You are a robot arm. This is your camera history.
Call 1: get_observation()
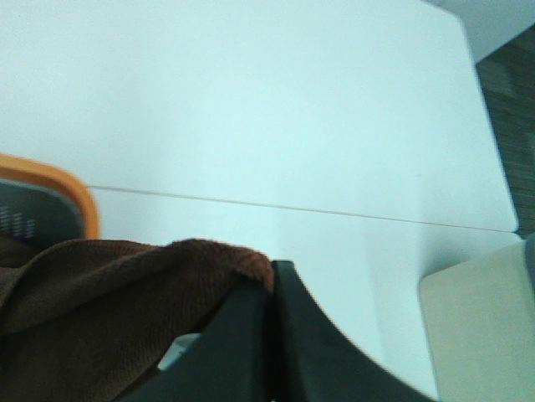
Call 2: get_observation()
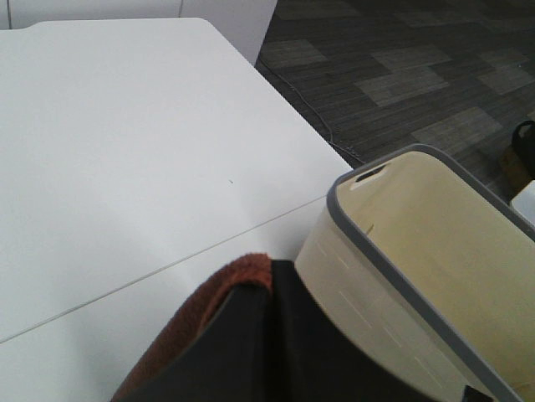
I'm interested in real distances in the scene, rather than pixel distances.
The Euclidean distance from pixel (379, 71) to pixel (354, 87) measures 0.407 m.
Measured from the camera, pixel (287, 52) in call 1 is 0.757 m away.
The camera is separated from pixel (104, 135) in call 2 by 0.692 m.
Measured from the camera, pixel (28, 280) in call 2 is 0.496 m away.
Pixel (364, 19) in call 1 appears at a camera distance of 0.913 m.
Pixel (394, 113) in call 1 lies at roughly 0.838 m from the camera.
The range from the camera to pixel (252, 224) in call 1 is 0.591 m.
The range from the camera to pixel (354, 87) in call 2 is 2.654 m.
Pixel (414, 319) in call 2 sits 0.415 m from the camera.
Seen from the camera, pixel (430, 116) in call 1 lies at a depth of 0.893 m.
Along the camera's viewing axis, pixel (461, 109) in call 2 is 2.937 m out.
